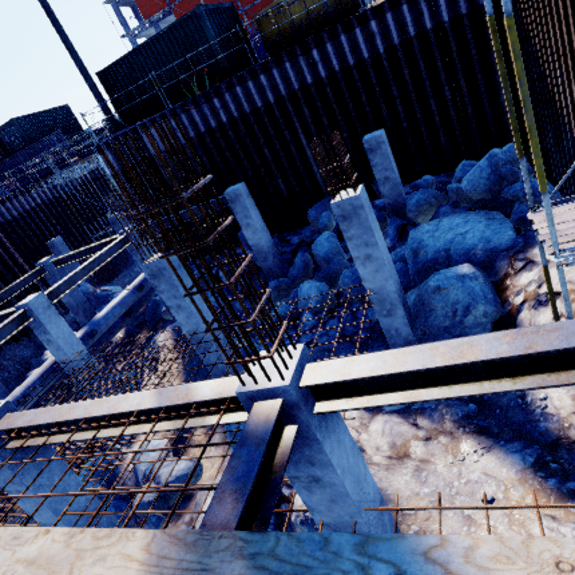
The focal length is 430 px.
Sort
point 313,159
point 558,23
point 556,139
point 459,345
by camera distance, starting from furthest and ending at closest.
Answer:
point 313,159 > point 556,139 > point 558,23 > point 459,345

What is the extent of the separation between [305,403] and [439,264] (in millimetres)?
6966

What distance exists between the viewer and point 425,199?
11.9 m

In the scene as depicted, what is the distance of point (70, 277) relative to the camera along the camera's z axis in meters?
14.1

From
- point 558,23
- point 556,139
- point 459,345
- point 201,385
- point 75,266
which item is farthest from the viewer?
point 75,266

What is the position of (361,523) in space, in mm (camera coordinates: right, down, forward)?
(831, 2593, 4858)

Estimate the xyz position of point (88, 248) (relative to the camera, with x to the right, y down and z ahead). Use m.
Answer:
(-8.15, -1.68, 17.85)

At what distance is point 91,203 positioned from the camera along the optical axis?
32415mm

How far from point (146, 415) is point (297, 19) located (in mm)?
14534

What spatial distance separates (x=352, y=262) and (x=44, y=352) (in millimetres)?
15146

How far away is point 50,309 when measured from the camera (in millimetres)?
12972

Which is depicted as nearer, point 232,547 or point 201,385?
point 232,547

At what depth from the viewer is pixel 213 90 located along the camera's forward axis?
15112mm

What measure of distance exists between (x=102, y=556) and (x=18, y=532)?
1.25m

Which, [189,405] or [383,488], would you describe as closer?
[189,405]

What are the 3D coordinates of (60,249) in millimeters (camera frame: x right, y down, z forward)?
(-13077, -2284, 25138)

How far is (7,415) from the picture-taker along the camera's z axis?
21.5 ft

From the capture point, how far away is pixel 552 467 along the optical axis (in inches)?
244

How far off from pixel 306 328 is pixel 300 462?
8.14 meters

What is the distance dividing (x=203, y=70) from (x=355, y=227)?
445 inches

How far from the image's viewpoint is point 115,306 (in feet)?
58.0

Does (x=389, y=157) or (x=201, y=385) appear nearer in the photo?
(x=201, y=385)

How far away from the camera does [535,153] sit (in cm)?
485
